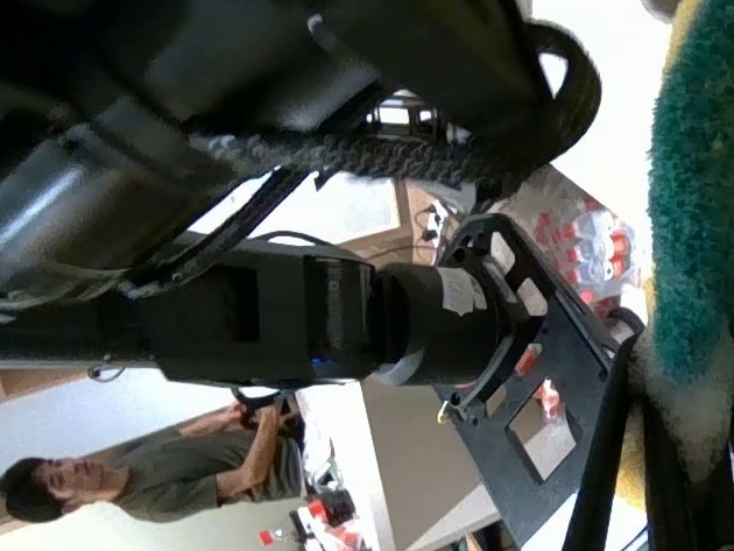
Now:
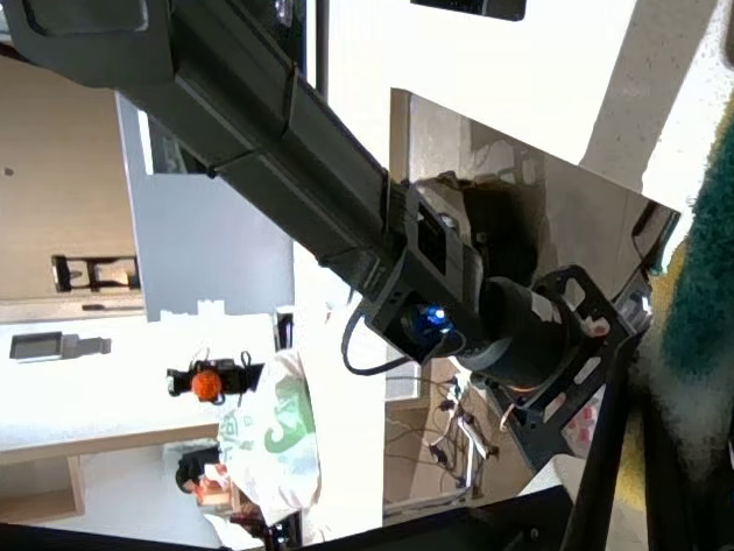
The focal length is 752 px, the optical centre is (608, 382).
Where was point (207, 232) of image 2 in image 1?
hidden
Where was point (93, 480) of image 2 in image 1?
hidden
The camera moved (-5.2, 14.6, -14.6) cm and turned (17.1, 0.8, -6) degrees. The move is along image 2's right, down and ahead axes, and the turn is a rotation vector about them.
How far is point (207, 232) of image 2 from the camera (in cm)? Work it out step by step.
Match in image 1: hidden, so can't triangulate
Depth by eye ≈ 161.3 cm
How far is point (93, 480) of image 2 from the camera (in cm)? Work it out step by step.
Match in image 1: hidden, so can't triangulate
Depth by eye ≈ 467.0 cm
